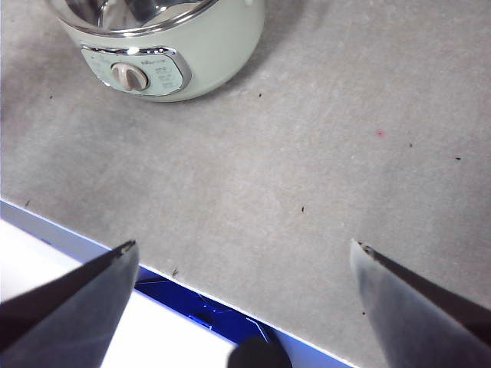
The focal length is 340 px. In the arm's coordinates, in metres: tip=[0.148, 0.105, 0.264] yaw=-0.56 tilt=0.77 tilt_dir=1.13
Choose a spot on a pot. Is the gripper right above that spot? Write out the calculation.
Pot: at (207, 54)
Going straight down, the gripper lands at: (275, 298)
Gap right in the picture ≈ -0.068 m
Gap up in the picture ≈ 0.250 m
Picture right, in the arm's axes = (cos(yaw), sin(yaw)) = (cos(-0.56), sin(-0.56)) = (0.847, -0.531)
Picture up, in the arm's axes = (-sin(yaw), cos(yaw)) = (0.531, 0.847)
Move = gap right × picture right + gap up × picture up = -0.068 × (0.847, -0.531) + 0.250 × (0.531, 0.847) = (0.075, 0.248) m
Goal = tip + move = (0.148, 0.105) + (0.075, 0.248) = (0.223, 0.353) m
Length of the move = √(0.075² + 0.248²) = 0.259 m
Lined up (within 0.02 m)? 0.259 ≥ 0.02, so no
